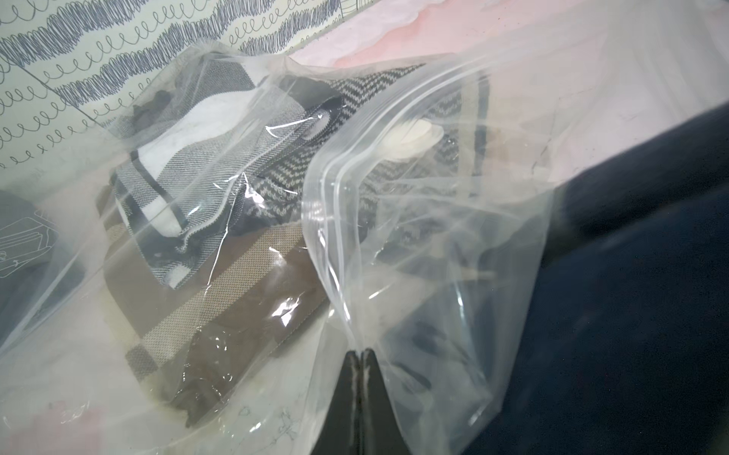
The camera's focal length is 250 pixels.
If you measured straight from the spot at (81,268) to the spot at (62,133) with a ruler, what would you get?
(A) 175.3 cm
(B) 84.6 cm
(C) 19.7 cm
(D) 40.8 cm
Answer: (C) 19.7 cm
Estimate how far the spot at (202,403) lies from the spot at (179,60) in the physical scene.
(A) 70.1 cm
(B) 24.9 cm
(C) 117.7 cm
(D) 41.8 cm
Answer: (D) 41.8 cm
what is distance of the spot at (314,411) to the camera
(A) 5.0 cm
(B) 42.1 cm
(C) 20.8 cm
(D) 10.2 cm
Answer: (C) 20.8 cm
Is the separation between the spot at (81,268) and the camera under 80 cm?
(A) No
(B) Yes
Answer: (B) Yes
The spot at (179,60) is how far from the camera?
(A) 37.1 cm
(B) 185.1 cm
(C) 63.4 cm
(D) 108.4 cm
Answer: (A) 37.1 cm
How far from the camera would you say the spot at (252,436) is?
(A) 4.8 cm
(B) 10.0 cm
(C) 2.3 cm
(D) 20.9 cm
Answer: (D) 20.9 cm
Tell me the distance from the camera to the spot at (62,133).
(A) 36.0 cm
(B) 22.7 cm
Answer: (A) 36.0 cm
